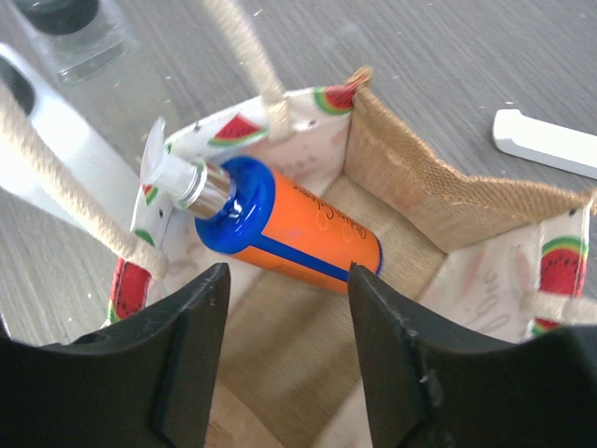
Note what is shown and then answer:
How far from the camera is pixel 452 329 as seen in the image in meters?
0.081

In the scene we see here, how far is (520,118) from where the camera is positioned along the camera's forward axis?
31.8 cm

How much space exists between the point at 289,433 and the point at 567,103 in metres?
0.394

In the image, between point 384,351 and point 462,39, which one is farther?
point 462,39

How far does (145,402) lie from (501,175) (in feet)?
1.150

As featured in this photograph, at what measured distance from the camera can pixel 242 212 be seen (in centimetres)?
17.9

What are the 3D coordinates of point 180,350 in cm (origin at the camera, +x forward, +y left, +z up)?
(9.0, 2.8, -3.0)

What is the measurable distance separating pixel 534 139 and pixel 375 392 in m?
0.309

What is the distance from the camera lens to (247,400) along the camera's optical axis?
275 millimetres

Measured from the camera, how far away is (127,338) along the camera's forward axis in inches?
2.97

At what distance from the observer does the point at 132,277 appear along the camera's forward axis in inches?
5.77

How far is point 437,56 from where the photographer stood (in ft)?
1.212

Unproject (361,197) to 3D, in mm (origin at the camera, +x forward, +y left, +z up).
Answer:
(315, -58, 26)

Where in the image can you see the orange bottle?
(308, 233)

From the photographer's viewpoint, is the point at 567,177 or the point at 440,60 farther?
the point at 440,60

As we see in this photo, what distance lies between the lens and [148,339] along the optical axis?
0.074 m

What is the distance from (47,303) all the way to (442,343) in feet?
1.069

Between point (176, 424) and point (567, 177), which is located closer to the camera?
point (176, 424)
